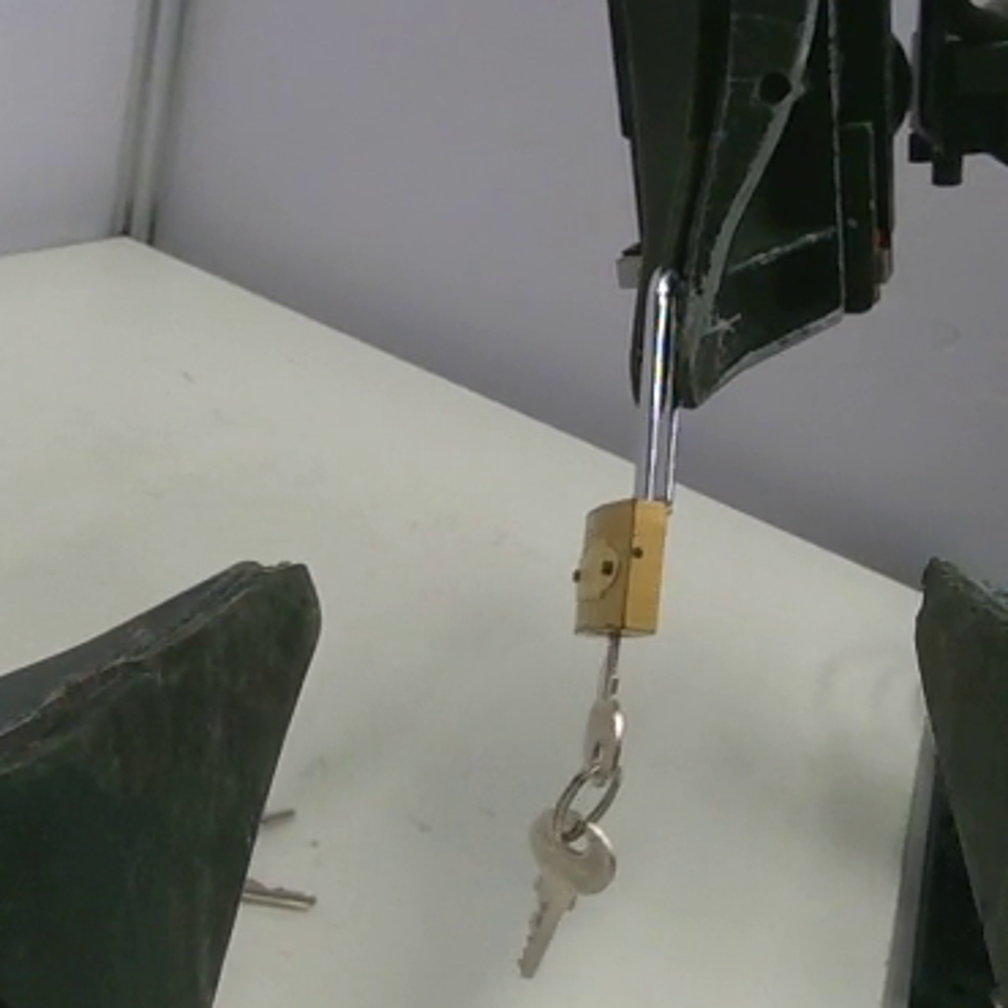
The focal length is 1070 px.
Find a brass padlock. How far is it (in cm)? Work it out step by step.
Pixel: (619, 570)
Endpoints: (613, 634), (627, 498)
Size in the image = sqrt((627 - 613)^2 + (634 - 498)^2) = 137 px
Real size ≈ 2.7 cm
Depth = focal length * real size / size in the image = 1070 * 2.7 / 137 = 21.1 cm
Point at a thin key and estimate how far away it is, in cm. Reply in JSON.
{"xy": [578, 870], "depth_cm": 22.4}
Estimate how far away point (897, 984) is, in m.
0.419
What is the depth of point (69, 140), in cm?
81.0
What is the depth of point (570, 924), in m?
0.392
